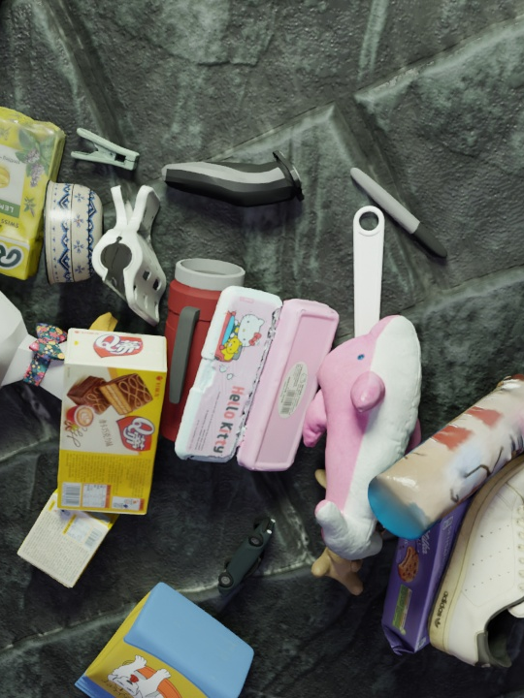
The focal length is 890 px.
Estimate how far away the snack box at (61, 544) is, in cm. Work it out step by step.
Opposite edges: (112, 515), (66, 587)
Actual size across the view ~ 10.8 cm
Apparent size = sqrt((112 - 66)**2 + (587 - 515)**2) = 85 px
Depth = focal length * actual size / apparent size = 890 * 10.8 / 85 = 113.1 cm
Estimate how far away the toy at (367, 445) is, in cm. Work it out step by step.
Opposite edges: (377, 322), (364, 559)
Actual size across the view ~ 25.2 cm
Apparent size = sqrt((377 - 364)**2 + (559 - 322)**2) = 237 px
Depth = focal length * actual size / apparent size = 890 * 25.2 / 237 = 94.6 cm
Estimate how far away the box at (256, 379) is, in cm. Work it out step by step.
Opposite edges: (275, 295), (223, 462)
Actual size across the view ~ 19.2 cm
Apparent size = sqrt((275 - 223)**2 + (462 - 295)**2) = 175 px
Depth = focal length * actual size / apparent size = 890 * 19.2 / 175 = 97.6 cm
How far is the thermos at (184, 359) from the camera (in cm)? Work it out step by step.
Opposite edges: (236, 264), (161, 434)
Actual size across the view ~ 20.8 cm
Apparent size = sqrt((236 - 161)**2 + (434 - 264)**2) = 186 px
Depth = focal length * actual size / apparent size = 890 * 20.8 / 186 = 99.5 cm
